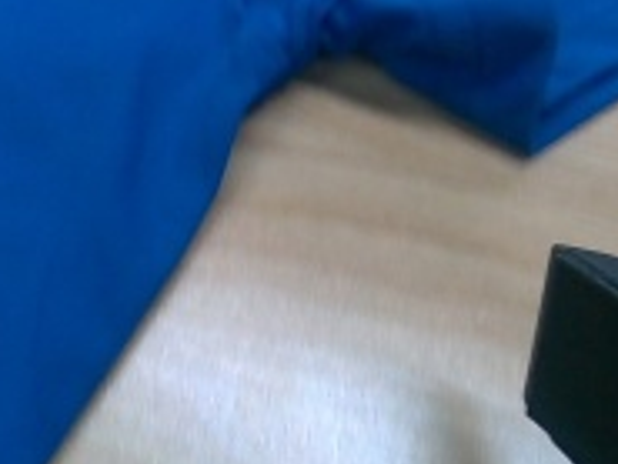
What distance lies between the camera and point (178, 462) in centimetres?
11.3

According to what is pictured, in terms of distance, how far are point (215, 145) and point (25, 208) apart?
0.04m

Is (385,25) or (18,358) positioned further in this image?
(385,25)

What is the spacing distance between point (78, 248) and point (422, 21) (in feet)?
0.25

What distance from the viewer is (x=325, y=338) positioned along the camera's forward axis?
0.13 metres

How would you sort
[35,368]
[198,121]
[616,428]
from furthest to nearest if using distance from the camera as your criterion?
[198,121], [35,368], [616,428]

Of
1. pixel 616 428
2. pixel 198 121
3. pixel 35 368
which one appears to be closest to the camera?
pixel 616 428

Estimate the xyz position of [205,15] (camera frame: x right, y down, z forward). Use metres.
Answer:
(-0.023, -0.048, 0.159)

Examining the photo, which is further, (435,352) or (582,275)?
(435,352)

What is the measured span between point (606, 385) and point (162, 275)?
0.233ft

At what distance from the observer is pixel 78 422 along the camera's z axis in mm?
114

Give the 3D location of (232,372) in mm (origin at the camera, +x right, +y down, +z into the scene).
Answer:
(-13, 24, 122)

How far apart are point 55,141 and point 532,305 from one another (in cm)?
9.3

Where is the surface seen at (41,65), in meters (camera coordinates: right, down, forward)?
(-0.057, -0.036, 0.148)

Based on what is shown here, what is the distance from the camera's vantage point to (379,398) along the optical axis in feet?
0.40

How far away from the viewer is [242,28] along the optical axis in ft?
0.49

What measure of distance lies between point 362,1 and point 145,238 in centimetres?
6.1

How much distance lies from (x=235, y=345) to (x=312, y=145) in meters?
0.04

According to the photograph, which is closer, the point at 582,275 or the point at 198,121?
the point at 582,275

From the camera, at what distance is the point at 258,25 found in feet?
0.48

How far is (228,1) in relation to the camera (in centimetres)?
16.1

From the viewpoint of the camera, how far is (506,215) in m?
0.14

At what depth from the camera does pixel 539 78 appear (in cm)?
14.3
